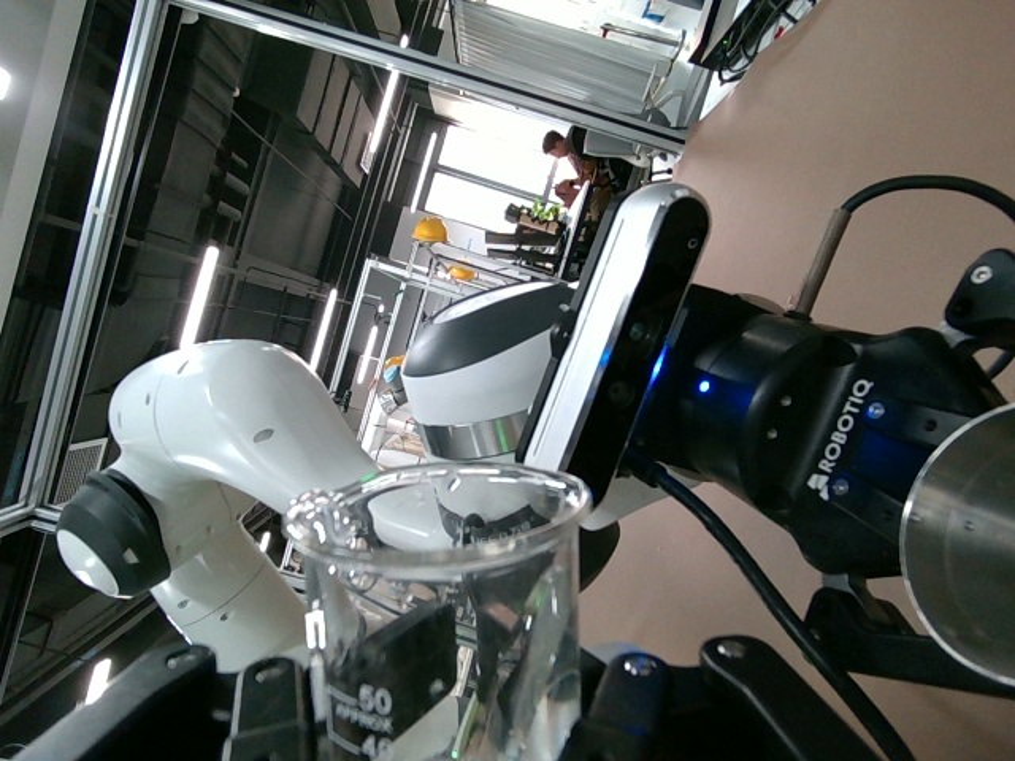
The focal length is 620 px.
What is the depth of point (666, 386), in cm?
25.1
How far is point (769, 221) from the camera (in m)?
0.72
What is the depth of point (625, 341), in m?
0.21
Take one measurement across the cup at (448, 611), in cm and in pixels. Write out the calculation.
True span ≈ 4.3 cm
Edges: (308, 611), (576, 611)
Apparent span = 576 − 308 = 268 px
